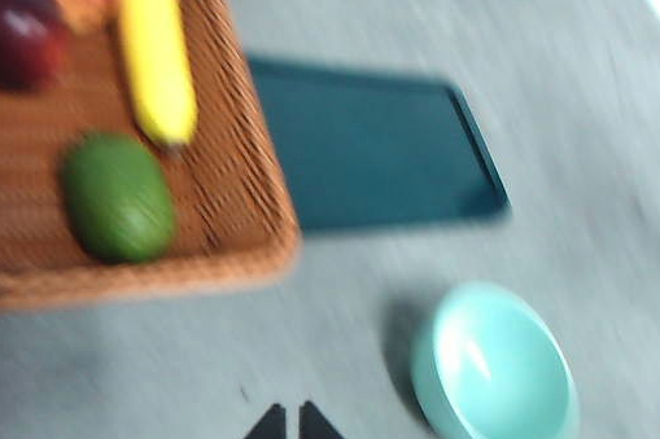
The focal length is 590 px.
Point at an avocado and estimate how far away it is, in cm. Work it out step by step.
Pixel: (121, 197)
Opposite edges: (106, 133), (129, 262)
Apparent size = sqrt((129 - 106)**2 + (262 - 133)**2) = 131 px
Actual size ~ 7.2 cm
Distance from the camera = focal length * actual size / apparent size = 590 * 7.2 / 131 = 32.4 cm
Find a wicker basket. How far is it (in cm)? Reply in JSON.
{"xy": [245, 245], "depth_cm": 36.3}
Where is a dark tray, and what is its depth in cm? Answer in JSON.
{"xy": [376, 143], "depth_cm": 51.2}
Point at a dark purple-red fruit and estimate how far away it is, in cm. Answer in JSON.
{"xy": [5, 31], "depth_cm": 31.8}
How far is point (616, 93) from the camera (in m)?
0.773
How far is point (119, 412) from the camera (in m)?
0.325
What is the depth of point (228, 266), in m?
0.318
